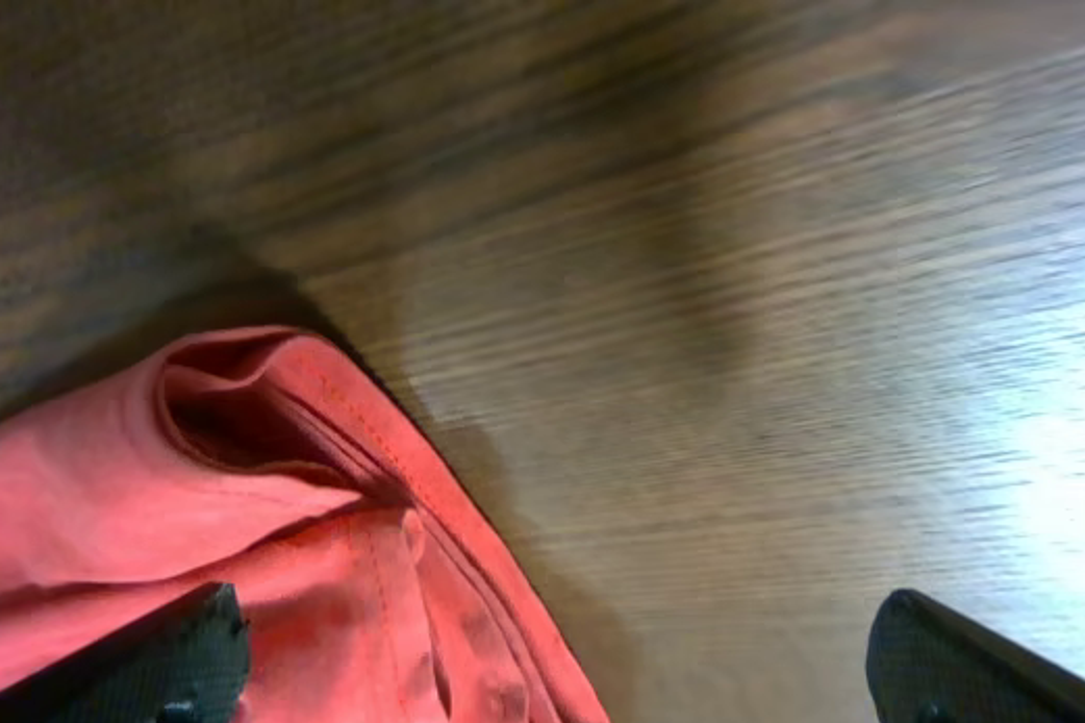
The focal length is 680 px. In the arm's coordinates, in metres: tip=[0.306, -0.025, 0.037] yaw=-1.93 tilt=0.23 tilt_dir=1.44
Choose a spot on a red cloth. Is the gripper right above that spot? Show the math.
Red cloth: at (234, 467)
Going straight down, the gripper lands at: (613, 434)
Offset right in the picture ≈ -0.075 m
Offset up in the picture ≈ -0.007 m
Picture right, in the arm's axes = (cos(yaw), sin(yaw)) = (cos(-1.93), sin(-1.93)) = (-0.352, -0.936)
Picture up, in the arm's axes = (-sin(yaw), cos(yaw)) = (0.936, -0.352)
Move = offset right × picture right + offset up × picture up = -0.075 × (-0.352, -0.936) + (-0.007) × (0.936, -0.352) = (0.020, 0.073) m
New position = tip + move = (0.306, -0.025) + (0.020, 0.073) = (0.326, 0.048) m
Length of the move = √(0.020² + 0.073²) = 0.076 m
Lined up (within 0.02 m)? 0.076 ≥ 0.02, so no
